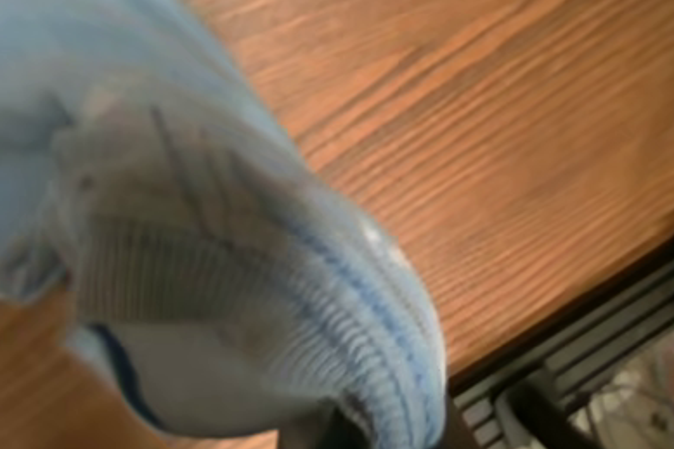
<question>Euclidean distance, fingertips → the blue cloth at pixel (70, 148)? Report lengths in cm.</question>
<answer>19.5</answer>
